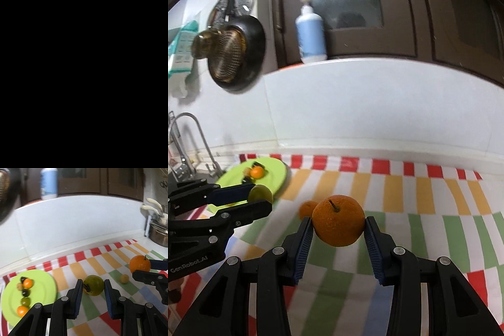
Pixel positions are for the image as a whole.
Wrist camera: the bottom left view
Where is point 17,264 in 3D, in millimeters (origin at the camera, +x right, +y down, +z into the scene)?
(-276, 44, 298)

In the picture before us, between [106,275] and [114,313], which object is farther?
[106,275]

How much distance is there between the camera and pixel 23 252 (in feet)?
0.979

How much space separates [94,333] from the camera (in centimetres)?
13.8

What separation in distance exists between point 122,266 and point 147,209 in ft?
1.347

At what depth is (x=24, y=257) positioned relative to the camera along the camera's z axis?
30.8 centimetres

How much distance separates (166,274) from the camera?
0.803ft

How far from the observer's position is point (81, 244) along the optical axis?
39.0 cm

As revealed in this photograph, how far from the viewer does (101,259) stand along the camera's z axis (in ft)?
1.211

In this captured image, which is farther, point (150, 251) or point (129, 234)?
point (129, 234)

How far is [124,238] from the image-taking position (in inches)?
18.69

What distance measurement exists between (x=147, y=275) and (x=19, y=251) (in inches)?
15.34

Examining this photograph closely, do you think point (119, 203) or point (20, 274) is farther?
point (119, 203)

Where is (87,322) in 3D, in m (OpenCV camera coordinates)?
(0.003, 0.160, 0.163)

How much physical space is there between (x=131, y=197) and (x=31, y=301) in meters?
0.722

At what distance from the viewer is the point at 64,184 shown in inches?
11.85

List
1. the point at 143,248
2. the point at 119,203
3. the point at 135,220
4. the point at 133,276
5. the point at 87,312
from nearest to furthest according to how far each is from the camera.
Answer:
the point at 133,276 → the point at 87,312 → the point at 119,203 → the point at 143,248 → the point at 135,220

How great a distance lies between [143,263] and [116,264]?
0.685 feet

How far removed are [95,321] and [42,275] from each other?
8.78 inches

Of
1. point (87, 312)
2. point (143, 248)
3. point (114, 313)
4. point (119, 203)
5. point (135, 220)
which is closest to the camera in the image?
point (114, 313)

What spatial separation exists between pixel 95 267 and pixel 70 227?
0.586ft

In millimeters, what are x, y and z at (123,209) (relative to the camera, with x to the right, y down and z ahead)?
(196, -223, 401)

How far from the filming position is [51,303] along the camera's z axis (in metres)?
0.196
